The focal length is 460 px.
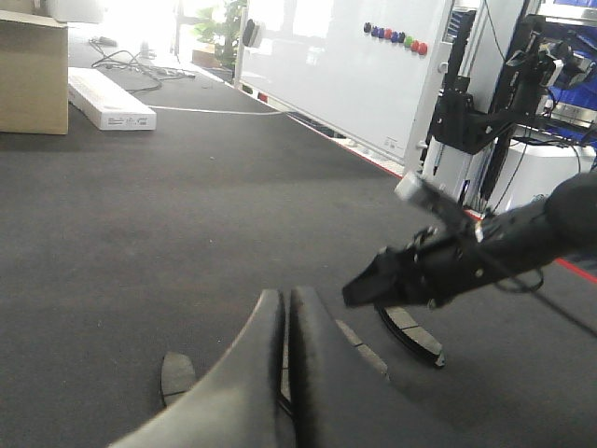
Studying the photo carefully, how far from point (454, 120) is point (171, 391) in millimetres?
984

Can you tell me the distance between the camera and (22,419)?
38.1cm

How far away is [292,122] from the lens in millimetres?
1608

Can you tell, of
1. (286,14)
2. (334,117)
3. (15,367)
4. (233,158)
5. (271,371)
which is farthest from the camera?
(286,14)

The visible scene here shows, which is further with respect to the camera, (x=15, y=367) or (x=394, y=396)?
(x=15, y=367)

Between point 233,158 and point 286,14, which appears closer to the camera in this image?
point 233,158

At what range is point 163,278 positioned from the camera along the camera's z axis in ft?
1.970

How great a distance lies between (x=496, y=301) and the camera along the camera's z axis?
2.294ft

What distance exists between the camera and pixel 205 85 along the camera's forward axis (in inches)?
78.27

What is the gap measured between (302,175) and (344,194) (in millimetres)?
122

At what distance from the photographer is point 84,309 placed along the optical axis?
0.518 metres

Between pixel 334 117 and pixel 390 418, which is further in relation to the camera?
pixel 334 117

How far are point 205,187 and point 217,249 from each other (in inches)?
9.97

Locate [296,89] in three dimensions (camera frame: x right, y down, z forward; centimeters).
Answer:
(3.6, -42.9, 172.5)

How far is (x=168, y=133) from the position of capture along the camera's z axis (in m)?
1.222

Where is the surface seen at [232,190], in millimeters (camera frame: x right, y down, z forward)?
(-108, -26, 922)

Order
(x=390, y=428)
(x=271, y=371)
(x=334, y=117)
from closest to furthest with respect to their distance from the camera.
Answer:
(x=390, y=428) < (x=271, y=371) < (x=334, y=117)

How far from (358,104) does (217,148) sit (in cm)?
50.2

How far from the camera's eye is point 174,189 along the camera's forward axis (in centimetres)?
87.5

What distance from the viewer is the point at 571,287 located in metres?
0.791

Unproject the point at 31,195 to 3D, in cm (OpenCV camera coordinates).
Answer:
(-41.2, -1.4, 75.2)

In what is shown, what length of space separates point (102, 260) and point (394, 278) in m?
0.377

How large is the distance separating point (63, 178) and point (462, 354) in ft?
2.320
